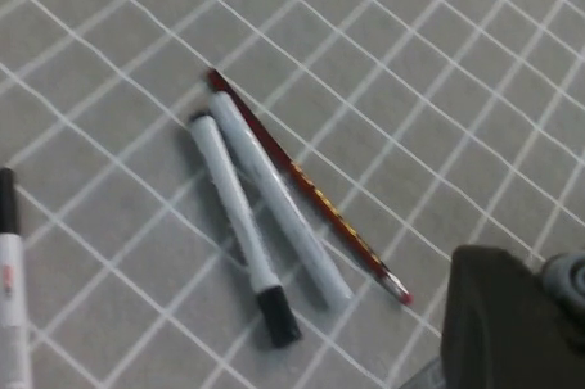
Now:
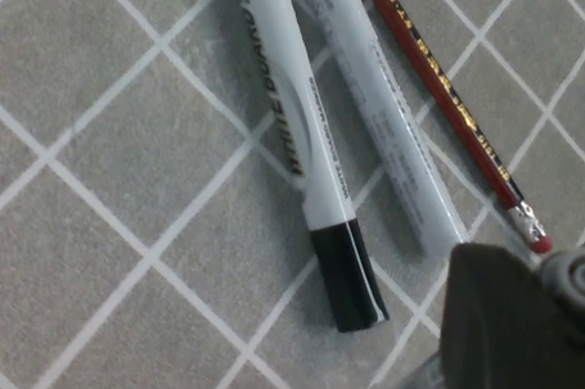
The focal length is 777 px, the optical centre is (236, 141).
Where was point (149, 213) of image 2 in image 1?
[164, 291]
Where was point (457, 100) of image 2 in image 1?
[343, 221]
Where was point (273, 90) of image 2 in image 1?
[229, 222]
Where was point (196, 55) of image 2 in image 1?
[187, 210]
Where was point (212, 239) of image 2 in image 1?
[200, 304]
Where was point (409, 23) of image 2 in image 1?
[311, 182]
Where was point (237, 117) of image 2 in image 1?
[211, 239]
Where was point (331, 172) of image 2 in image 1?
[264, 261]
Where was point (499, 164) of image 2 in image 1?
[373, 254]
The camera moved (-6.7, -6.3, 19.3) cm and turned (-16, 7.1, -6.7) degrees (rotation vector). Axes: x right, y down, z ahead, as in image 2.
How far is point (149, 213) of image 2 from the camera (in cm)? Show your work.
Same point in image 1: (164, 291)
Lens distortion: small
Corrected for the turn = (164, 291) rotated by (16, -7.1, 6.7) degrees = (62, 58)
Shift in y = 58 - 213 = -155 px
Pixels from centre = 58 - 141 = -83 px
Depth = (focal length * move down - pixels from centre * move ahead) / shift = (777 * (-6.3) - (-83) * 19.3) / (-155) = (-4895.1 - (-1601.9)) / (-155) = -3293.2 / (-155) = 21.2 cm
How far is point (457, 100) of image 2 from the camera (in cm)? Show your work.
Same point in image 1: (343, 221)
Lens distortion: small
Corrected for the turn = (343, 221) rotated by (16, -7.1, 6.7) degrees = (249, 9)
Shift in x = 249 - 457 = -208 px
Pixels from centre = 249 - 236 = 13 px
Depth = (focal length * move right - pixels from centre * move ahead) / shift = (777 * (-6.7) - 13 * 19.3) / (-208) = (-5205.9 - 250.9) / (-208) = -5456.8 / (-208) = 26.2 cm
